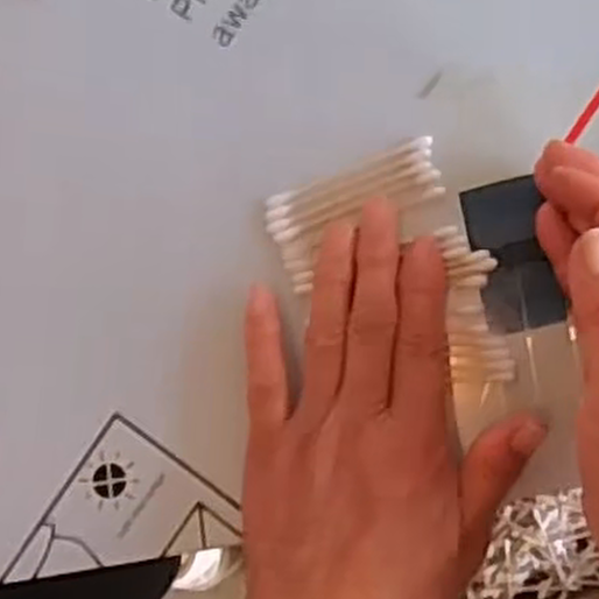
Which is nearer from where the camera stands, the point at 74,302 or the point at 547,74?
the point at 547,74

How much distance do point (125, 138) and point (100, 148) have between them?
1.2 centimetres

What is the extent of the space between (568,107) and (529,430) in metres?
0.129

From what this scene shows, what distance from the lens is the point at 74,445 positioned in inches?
16.06

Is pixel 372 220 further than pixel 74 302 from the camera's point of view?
No

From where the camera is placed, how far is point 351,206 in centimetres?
37.4

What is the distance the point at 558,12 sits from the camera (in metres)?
0.361

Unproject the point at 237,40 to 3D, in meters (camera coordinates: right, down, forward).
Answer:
(-0.025, -0.108, 0.394)

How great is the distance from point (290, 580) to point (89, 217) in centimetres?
17.4

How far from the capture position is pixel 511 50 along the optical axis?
36.7 cm

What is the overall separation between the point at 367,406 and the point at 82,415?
12.5cm

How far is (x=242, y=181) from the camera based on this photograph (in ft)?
1.298

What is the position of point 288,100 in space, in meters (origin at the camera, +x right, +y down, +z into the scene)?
(-0.004, -0.082, 0.389)

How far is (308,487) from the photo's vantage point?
0.349m

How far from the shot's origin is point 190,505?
0.396 m

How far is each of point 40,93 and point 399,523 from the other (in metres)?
0.234

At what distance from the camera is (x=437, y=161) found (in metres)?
0.372

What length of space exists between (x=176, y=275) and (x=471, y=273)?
12.4 cm

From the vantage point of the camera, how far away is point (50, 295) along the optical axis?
41.5 centimetres

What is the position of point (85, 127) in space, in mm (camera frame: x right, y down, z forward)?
(-88, -73, 414)
